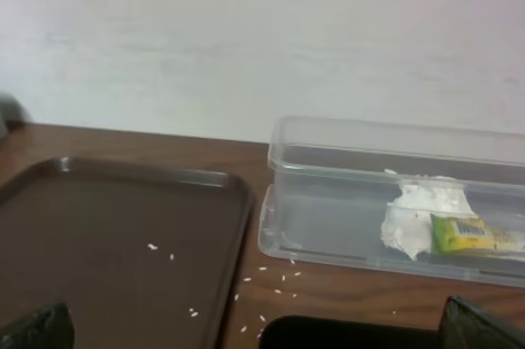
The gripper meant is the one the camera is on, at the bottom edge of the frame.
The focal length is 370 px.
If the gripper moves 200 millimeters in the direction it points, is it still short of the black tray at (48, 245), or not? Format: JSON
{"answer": true}
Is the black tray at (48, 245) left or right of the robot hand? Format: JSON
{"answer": "left"}
